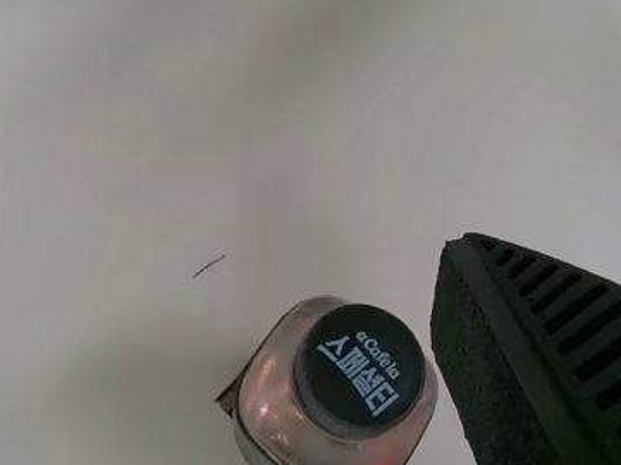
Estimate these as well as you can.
the black cap est. width ... 3.5 centimetres.
